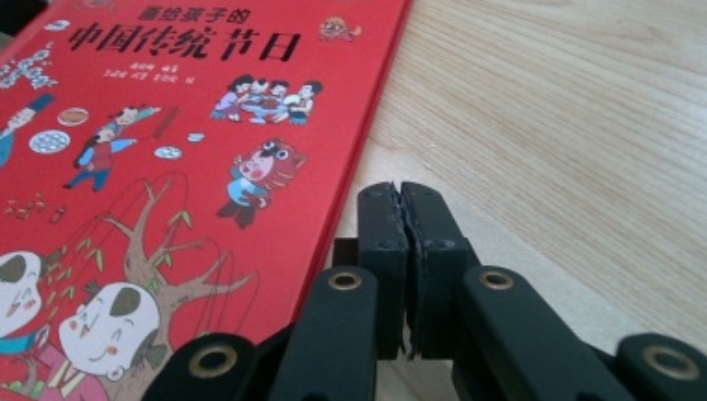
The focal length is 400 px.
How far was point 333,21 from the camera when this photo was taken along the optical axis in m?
0.16

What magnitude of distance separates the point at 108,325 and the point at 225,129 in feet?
0.22

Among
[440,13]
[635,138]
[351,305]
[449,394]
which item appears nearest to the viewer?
[351,305]

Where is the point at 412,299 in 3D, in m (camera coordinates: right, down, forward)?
(0.011, 0.018, 0.074)

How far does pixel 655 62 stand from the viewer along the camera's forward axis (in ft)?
0.43

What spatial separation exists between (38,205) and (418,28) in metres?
0.15

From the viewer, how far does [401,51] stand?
15.4 centimetres

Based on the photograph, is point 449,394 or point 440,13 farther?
point 440,13

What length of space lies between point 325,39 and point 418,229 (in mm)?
103

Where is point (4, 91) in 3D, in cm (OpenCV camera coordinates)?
(-14.1, -4.4, 16.4)

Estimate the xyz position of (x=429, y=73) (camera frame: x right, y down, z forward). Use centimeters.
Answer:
(2.8, -4.6, 14.6)

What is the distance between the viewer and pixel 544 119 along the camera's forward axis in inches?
4.98

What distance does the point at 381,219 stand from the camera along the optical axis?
0.08m

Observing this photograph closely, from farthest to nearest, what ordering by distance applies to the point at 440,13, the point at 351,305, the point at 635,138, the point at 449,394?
the point at 440,13, the point at 635,138, the point at 449,394, the point at 351,305

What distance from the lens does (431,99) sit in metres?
0.14

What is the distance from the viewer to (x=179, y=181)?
0.13 meters

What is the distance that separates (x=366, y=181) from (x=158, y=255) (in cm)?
6.3

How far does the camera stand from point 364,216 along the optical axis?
0.08 m

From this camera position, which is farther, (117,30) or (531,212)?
(117,30)

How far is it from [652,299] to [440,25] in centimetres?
11.9

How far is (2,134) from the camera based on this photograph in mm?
150

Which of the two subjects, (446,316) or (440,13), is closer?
(446,316)

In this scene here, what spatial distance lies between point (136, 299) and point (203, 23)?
11.7cm
